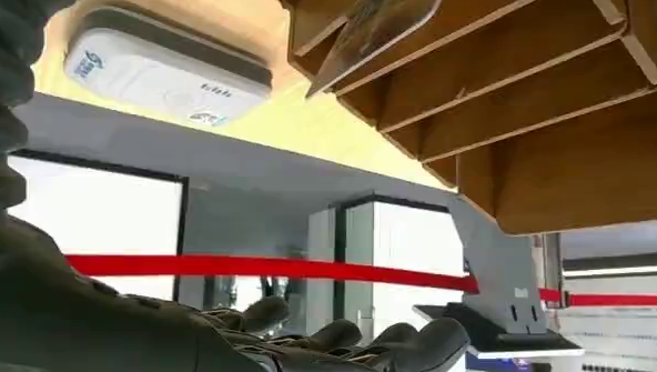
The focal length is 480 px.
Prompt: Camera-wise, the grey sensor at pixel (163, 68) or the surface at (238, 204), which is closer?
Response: The grey sensor at pixel (163, 68).

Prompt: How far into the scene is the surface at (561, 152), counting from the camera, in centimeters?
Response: 21.8 centimeters.

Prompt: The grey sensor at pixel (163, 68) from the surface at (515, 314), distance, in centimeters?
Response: 133.8 centimeters.

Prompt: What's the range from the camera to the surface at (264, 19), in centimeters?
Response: 31.5 centimeters.

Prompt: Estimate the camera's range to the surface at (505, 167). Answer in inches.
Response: 9.5 inches.

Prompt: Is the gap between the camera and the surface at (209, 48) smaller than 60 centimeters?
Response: Yes.

